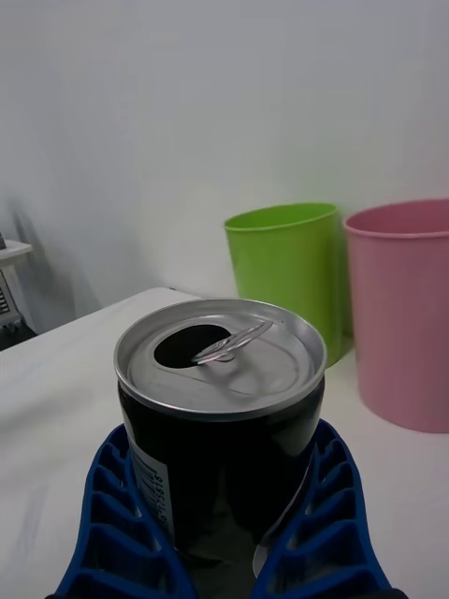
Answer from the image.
**I'd like to know how much farther the surface at (352, 337) is than the surface at (284, 30) from where the camera is. A rough figure will do.**
4 in farther.

**Please estimate how far the surface at (117, 223) lies from the surface at (95, 35). A rough figure will do.**
It comes to 18 in.

**Between the surface at (340, 181) and the surface at (117, 223), which is at greater depth?**
The more distant is the surface at (117, 223).

**What's the range from the camera to the surface at (253, 71)? A rough figure will do.**
Estimated at 22 in.

